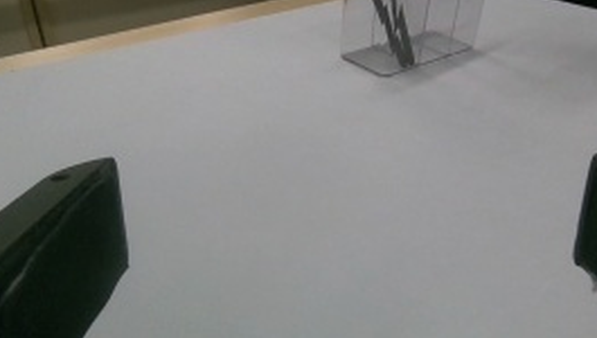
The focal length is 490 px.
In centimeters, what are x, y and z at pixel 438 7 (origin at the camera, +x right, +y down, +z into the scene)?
(11.7, -13.5, 40.1)

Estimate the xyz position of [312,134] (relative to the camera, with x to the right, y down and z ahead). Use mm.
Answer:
(9, -24, 328)

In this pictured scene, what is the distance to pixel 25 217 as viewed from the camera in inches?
2.74

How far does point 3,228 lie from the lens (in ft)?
0.221

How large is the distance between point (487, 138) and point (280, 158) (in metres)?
0.142

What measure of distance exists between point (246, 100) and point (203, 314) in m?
0.195

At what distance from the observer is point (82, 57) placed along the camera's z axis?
1.380 ft

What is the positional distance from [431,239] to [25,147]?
0.249 meters

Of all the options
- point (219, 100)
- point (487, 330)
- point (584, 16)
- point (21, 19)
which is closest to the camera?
point (487, 330)

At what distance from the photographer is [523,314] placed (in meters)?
0.211

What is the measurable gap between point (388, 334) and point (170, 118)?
213 mm

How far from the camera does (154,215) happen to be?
25.7 cm

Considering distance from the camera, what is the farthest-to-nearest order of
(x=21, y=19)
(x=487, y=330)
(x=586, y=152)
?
(x=21, y=19) → (x=586, y=152) → (x=487, y=330)

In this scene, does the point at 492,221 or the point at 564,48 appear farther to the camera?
the point at 564,48

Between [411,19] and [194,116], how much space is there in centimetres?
18.9

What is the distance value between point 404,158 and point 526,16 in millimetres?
354

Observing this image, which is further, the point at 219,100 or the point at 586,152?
the point at 219,100

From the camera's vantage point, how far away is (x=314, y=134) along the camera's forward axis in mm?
328

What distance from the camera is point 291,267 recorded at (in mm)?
231

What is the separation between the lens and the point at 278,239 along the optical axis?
244 mm

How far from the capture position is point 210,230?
249 mm

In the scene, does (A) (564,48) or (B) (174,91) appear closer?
(B) (174,91)

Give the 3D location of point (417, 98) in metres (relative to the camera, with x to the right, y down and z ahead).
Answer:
(0.093, -0.055, 0.376)
